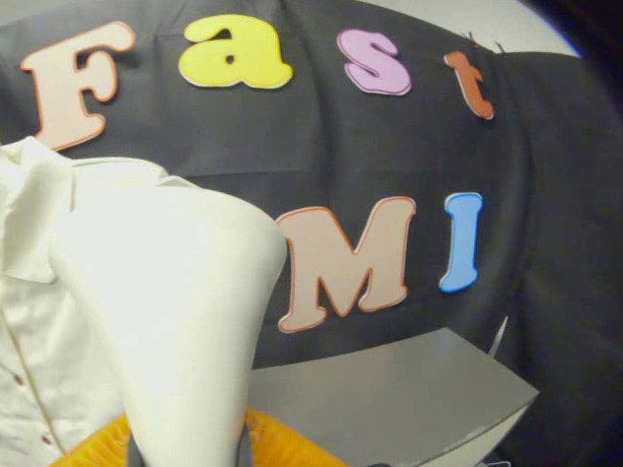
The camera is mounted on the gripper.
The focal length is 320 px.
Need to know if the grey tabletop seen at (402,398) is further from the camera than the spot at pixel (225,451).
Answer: yes
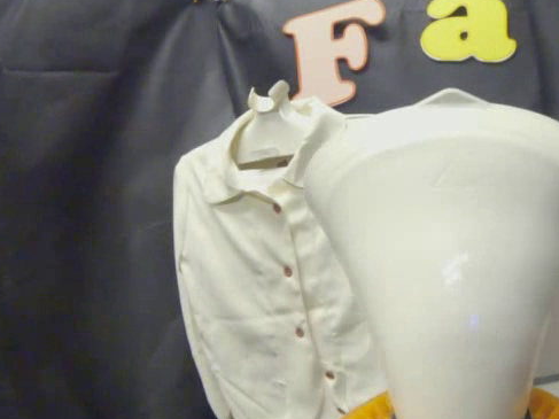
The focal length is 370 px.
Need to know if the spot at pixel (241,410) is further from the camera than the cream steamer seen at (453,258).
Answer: yes
